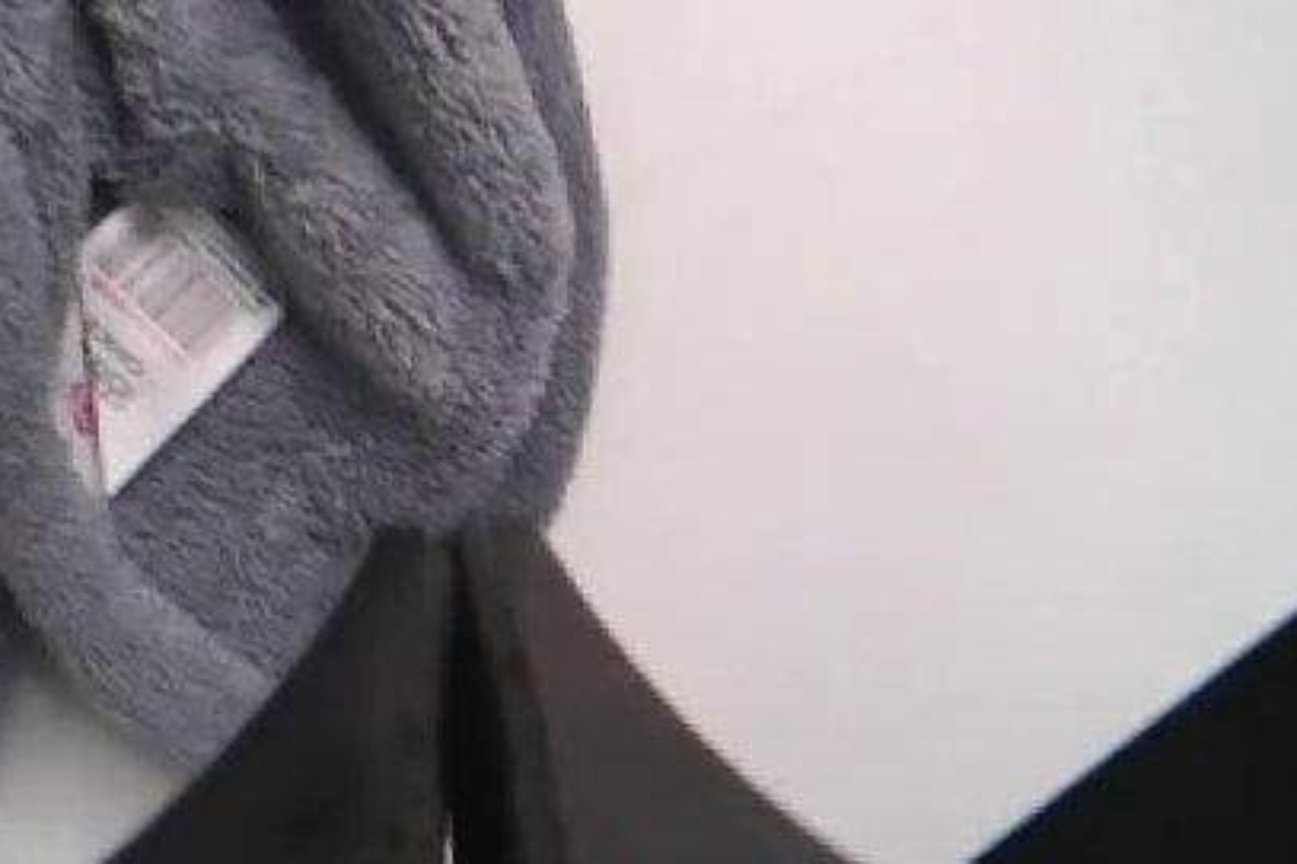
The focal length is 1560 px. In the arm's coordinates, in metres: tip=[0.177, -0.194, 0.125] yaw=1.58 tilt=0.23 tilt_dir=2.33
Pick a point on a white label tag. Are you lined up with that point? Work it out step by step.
White label tag: at (154, 336)
Going straight down, the gripper lands at: (315, 337)
Offset right in the picture ≈ -0.024 m
Offset up in the picture ≈ -0.001 m
Picture right, in the arm's axes = (cos(yaw), sin(yaw)) = (cos(1.58), sin(1.58)) = (-0.009, 1.000)
Picture up, in the arm's axes = (-sin(yaw), cos(yaw)) = (-1.000, -0.009)
Move = offset right × picture right + offset up × picture up = -0.024 × (-0.009, 1.000) + (-0.001) × (-1.000, -0.009) = (0.001, -0.024) m
Target = tip + move = (0.177, -0.194) + (0.001, -0.024) = (0.178, -0.218) m
Length of the move = √(0.001² + (-0.024)²) = 0.024 m
Lined up (within 0.02 m)? 0.024 ≥ 0.02, so no
